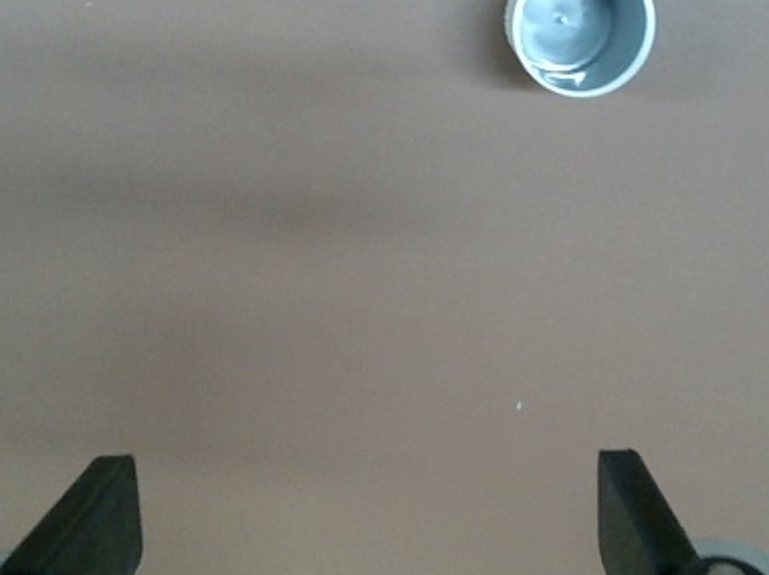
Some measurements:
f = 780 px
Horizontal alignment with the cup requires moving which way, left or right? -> right
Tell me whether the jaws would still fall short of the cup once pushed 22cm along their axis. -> yes
